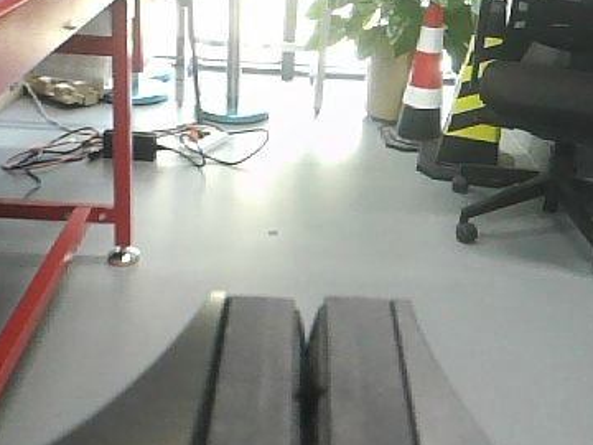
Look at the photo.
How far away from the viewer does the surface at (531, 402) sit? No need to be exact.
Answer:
It's 160 cm away.
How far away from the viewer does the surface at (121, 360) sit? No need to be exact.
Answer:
It's 165 cm away.
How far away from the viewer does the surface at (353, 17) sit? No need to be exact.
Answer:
It's 307 cm away.
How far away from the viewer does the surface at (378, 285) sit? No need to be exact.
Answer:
It's 201 cm away.
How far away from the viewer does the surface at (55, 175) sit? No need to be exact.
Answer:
It's 254 cm away.
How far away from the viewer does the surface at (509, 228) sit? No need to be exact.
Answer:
It's 234 cm away.
